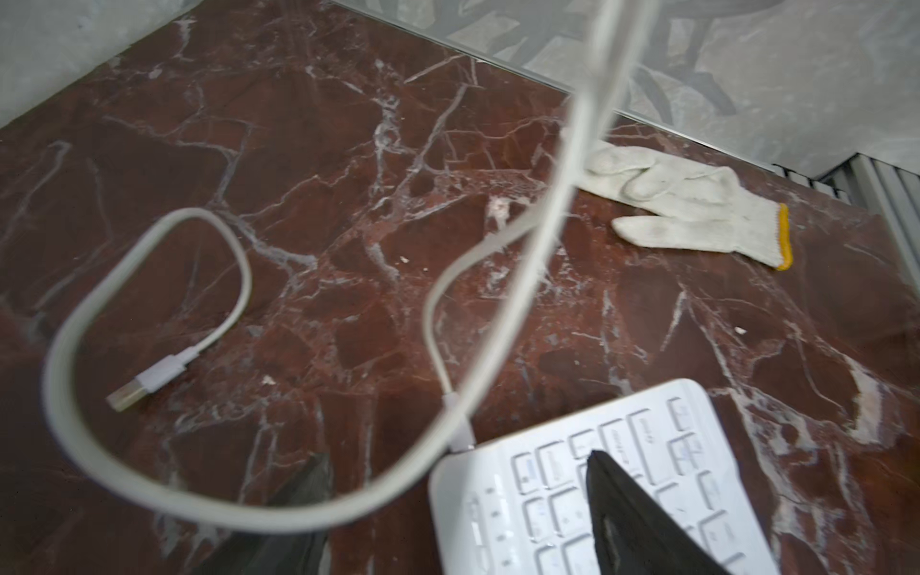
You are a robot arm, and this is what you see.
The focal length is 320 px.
In the image, should the white wireless keyboard at pixel column 506, row 492 move up or down to reach the white glove at pixel column 717, row 218? -> up
is the white wireless keyboard at pixel column 506, row 492 closer to the camera than the white glove at pixel column 717, row 218 or farther? one word please -> closer
Find the white glove at pixel column 717, row 218 in the image. Is the white wireless keyboard at pixel column 506, row 492 to the right or left of it? -> left
